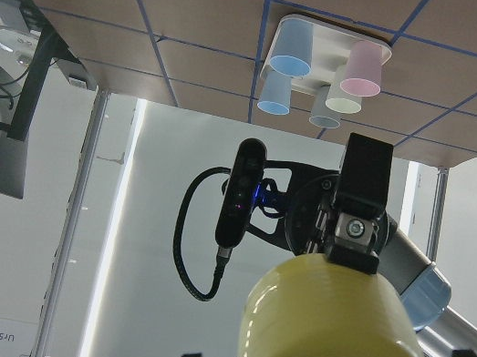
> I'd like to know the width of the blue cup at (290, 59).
around 6.3 centimetres
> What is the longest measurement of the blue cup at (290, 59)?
around 10.1 centimetres
